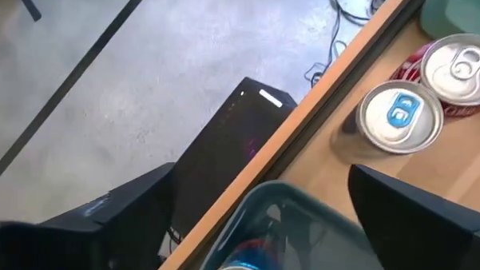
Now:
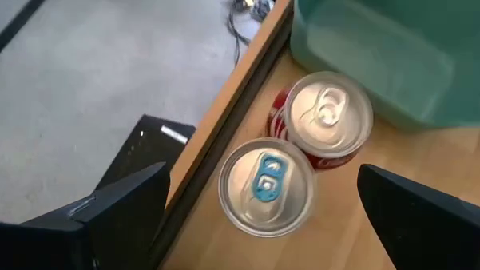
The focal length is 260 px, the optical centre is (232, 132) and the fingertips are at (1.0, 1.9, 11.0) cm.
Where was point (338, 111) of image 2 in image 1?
[474, 68]
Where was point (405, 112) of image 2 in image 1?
out of view
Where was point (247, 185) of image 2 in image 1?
[383, 113]
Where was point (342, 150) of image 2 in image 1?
[471, 101]
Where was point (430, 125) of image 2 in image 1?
out of view
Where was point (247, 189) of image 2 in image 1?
[382, 116]
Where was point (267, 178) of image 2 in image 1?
[401, 110]
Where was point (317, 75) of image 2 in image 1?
[458, 36]
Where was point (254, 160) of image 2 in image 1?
[390, 97]
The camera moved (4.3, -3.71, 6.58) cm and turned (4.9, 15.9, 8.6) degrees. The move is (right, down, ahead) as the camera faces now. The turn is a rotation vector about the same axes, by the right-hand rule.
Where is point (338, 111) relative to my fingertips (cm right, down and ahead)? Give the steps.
In image 1: (474, 68)
Lens distortion: small
Without the rotation = (474, 68) rotated by (-4.9, -15.9, -8.6) degrees = (354, 76)
Parallax in y = 76 − 111 = -35 px
Pixels from centre = 76 − 132 = -56 px
Depth = (focal length × move down − pixels from centre × move ahead) ÷ parallax = (260 × (-3.71) − (-56) × 6.58) ÷ (-35) = (-964.6 − (-368.48)) ÷ (-35) = -596.12 ÷ (-35) = 17.0 cm
Right of the camera = (x − centre x) × depth ÷ focal length = (338 − 232) × 17.0 ÷ 260 = 6.9 cm
Down from the camera = (y − centre y) × depth ÷ focal length = (111 − 132) × 17.0 ÷ 260 = -1.4 cm
From the fingertips = (right, down, depth) − fingertips = (6.9, -1.4, 17.0) − (1.0, 1.9, 11.0) = (5.9, -3.3, 6.0) cm
Between the fingers? no
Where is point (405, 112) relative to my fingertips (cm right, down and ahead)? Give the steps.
In image 1: out of view, so can't triangulate
Depth ≈ 24.6 cm
Right of the camera ≈ 16.6 cm
Down from the camera ≈ -1.9 cm
From the fingertips = (right, down, depth) − fingertips = (16.6, -1.9, 24.6) − (1.0, 1.9, 11.0) = (15.6, -3.8, 13.6) cm
Between the fingers? no
